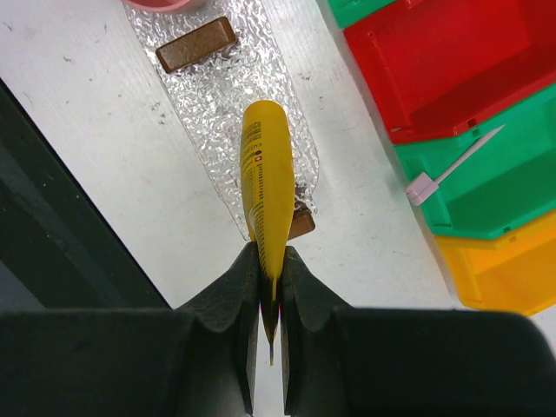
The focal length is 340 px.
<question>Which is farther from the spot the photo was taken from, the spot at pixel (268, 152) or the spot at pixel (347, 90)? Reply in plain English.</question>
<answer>Of the spot at pixel (268, 152) and the spot at pixel (347, 90), the more remote from the camera is the spot at pixel (347, 90).</answer>
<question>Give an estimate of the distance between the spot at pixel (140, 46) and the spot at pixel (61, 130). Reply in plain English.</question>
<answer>Between the spot at pixel (140, 46) and the spot at pixel (61, 130), the distance is 0.12 m.</answer>
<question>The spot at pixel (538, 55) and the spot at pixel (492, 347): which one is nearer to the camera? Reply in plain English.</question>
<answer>The spot at pixel (538, 55) and the spot at pixel (492, 347) differ in depth, and the closer of them is the spot at pixel (492, 347).</answer>
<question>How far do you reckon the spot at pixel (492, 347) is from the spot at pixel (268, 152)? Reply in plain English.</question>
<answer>Measured point to point, the spot at pixel (492, 347) and the spot at pixel (268, 152) are 0.14 m apart.</answer>
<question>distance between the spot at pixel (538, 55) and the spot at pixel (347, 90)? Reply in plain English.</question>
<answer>The spot at pixel (538, 55) and the spot at pixel (347, 90) sit about 0.17 m from each other.</answer>
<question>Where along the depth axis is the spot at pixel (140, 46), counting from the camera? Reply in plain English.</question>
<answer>The spot at pixel (140, 46) is at a depth of 0.32 m.</answer>
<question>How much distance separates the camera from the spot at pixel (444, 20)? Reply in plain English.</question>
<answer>The spot at pixel (444, 20) is at a depth of 0.32 m.</answer>
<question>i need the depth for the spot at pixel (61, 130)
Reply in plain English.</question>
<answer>The distance from the camera to the spot at pixel (61, 130) comes out to 0.35 m.</answer>
